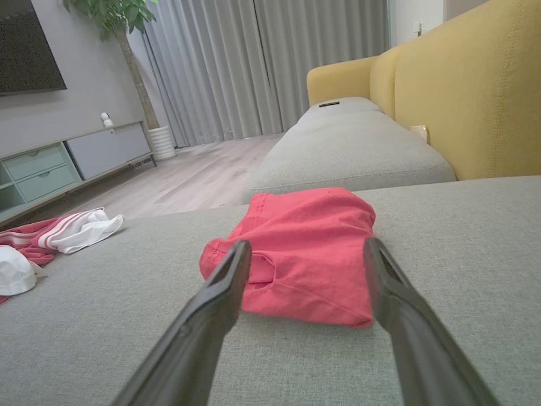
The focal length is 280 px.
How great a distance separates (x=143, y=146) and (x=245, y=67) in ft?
5.434

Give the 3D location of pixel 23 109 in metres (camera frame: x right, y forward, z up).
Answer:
(-1.953, 2.415, 0.742)

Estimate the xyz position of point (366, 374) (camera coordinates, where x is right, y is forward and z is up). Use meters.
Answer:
(0.064, 0.172, -0.116)

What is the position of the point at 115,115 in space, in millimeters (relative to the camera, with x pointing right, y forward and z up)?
(-1700, 3339, 956)

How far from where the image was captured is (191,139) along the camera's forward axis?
4.315 metres

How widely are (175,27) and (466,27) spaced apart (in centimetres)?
395.9

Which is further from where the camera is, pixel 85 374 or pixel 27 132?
pixel 27 132

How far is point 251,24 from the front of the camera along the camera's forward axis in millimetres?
3561

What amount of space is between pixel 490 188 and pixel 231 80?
392.5cm

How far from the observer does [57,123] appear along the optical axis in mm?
2684

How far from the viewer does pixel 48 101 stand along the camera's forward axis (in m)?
2.619

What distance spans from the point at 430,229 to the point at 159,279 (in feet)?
1.043

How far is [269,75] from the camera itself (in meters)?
3.746

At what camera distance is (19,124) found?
237.8 centimetres

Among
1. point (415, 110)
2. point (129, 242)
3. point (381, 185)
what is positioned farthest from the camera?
point (415, 110)

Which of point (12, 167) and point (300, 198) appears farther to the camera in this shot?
point (12, 167)

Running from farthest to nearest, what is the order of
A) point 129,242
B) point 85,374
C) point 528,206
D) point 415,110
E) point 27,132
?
point 27,132 → point 415,110 → point 129,242 → point 528,206 → point 85,374

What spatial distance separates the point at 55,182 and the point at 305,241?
2.531 meters

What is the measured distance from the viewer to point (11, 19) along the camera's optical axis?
2.272 meters

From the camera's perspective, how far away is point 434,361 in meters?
0.055

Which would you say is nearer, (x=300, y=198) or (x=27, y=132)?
(x=300, y=198)

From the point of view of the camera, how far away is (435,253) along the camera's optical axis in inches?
10.18

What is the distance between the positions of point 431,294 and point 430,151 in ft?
1.968
